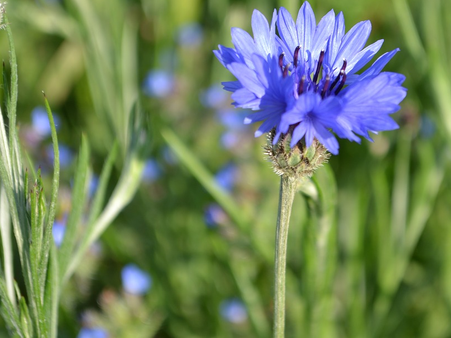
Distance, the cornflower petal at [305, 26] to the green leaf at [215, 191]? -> From the cornflower petal at [305, 26] to the green leaf at [215, 191] it is 5.5 cm.
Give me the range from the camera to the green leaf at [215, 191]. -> Relative to the camera, the green leaf at [215, 191] sits at a depth of 22.8 cm.
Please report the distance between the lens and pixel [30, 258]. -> Seen from the camera, pixel [30, 258] lies at a depth of 18.7 cm.
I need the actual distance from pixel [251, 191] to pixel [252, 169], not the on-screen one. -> In the real scene, pixel [251, 191] and pixel [252, 169] are separated by 0.8 cm, point to point.
